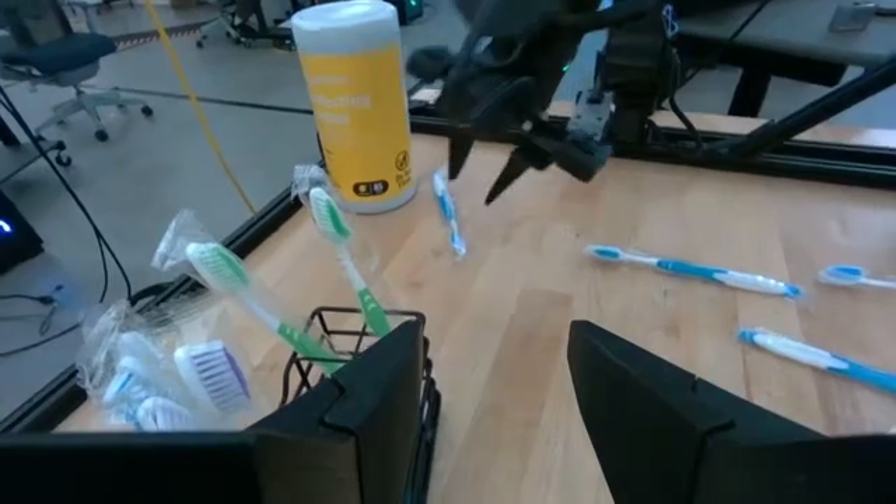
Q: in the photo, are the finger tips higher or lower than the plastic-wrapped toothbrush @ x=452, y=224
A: lower
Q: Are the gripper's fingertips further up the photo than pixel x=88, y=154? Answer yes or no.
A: no
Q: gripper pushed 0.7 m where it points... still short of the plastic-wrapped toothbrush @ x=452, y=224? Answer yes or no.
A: no
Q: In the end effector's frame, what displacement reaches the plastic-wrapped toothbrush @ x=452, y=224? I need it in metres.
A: left 0.010 m / down 0.085 m / forward 0.396 m
